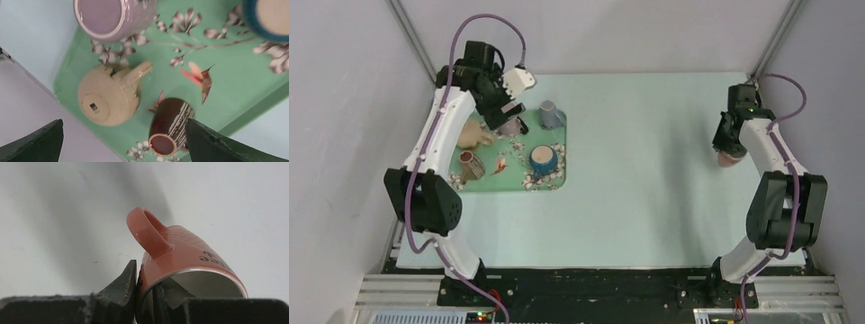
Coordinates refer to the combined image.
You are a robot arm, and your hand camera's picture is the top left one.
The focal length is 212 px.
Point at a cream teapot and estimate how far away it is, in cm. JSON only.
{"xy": [109, 93], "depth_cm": 30.2}
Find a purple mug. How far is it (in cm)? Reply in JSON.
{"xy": [109, 4], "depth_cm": 24.3}
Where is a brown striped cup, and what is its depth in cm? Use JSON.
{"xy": [171, 125], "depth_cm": 29.9}
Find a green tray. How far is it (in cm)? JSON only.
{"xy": [233, 82], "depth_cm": 30.5}
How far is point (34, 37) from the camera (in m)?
0.43
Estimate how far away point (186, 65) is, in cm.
32.3
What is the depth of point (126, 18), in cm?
24.2
